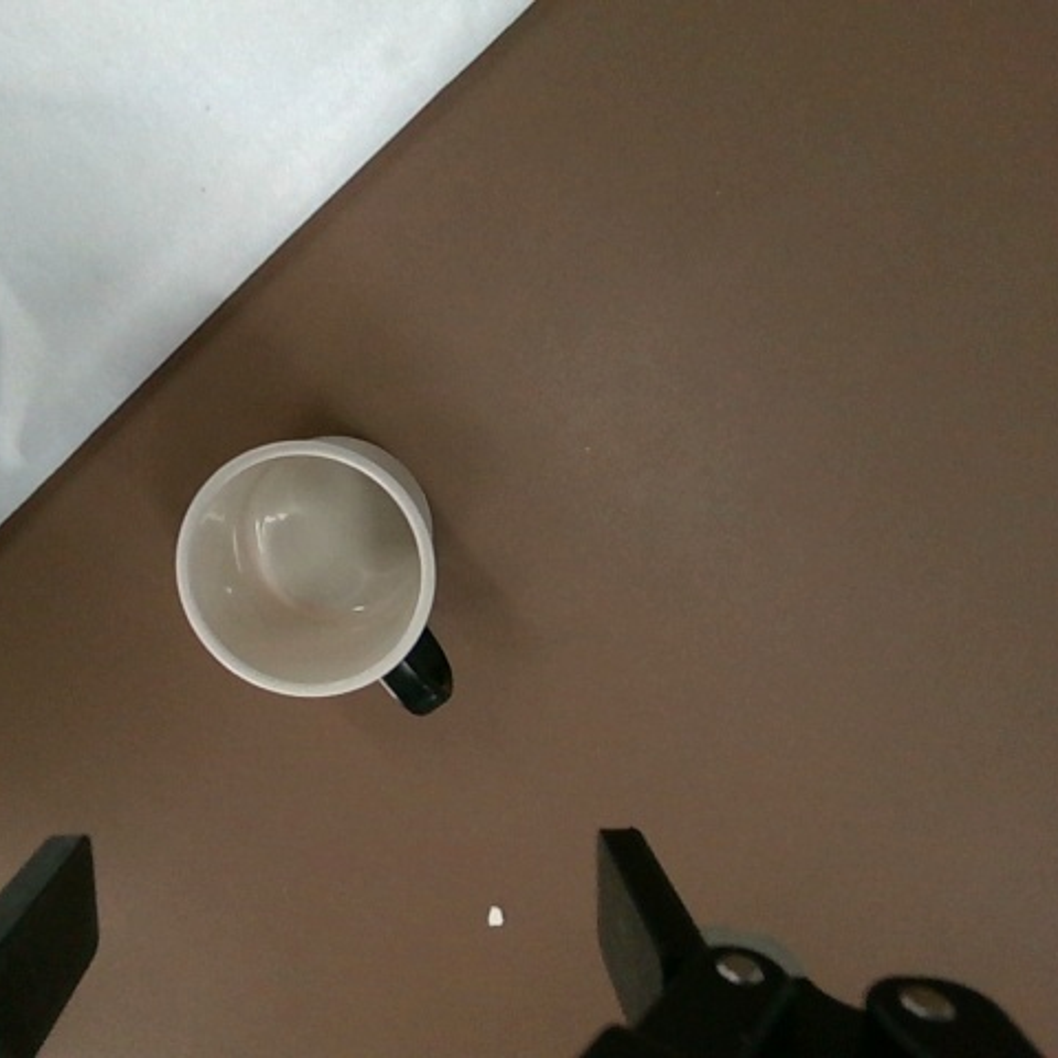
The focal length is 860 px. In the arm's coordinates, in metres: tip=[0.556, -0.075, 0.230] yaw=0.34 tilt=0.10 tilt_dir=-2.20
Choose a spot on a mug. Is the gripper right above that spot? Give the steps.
Mug: at (305, 567)
Spot straight below the gripper: (405, 624)
Gap right in the picture ~ -0.053 m
Gap up in the picture ~ 0.003 m
Picture right, in the arm's axes = (cos(yaw), sin(yaw)) = (cos(0.34), sin(0.34)) = (0.943, 0.333)
Picture up, in the arm's axes = (-sin(yaw), cos(yaw)) = (-0.333, 0.943)
Move = gap right * picture right + gap up * picture up = -0.053 * (0.943, 0.333) + 0.003 * (-0.333, 0.943) = (-0.051, -0.015) m
Goal = tip + move = (0.556, -0.075) + (-0.051, -0.015) = (0.505, -0.090) m
Length of the move = sqrt((-0.051)**2 + (-0.015)**2) = 0.053 m
Lined up (within 0.02 m)? 0.053 >= 0.02, so no
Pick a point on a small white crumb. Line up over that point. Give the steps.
Small white crumb: at (497, 915)
Spot straight below the gripper: (405, 624)
Gap right in the picture ~ 0.036 m
Gap up in the picture ~ -0.176 m
Picture right, in the arm's axes = (cos(yaw), sin(yaw)) = (cos(0.34), sin(0.34)) = (0.943, 0.333)
Picture up, in the arm's axes = (-sin(yaw), cos(yaw)) = (-0.333, 0.943)
Move = gap right * picture right + gap up * picture up = 0.036 * (0.943, 0.333) + (-0.176) * (-0.333, 0.943) = (0.093, -0.154) m
Goal = tip + move = (0.556, -0.075) + (0.093, -0.154) = (0.649, -0.229) m
Length of the move = sqrt(0.093**2 + (-0.154)**2) = 0.180 m
Lined up already (within 0.02 m)? 0.180 >= 0.02, so no
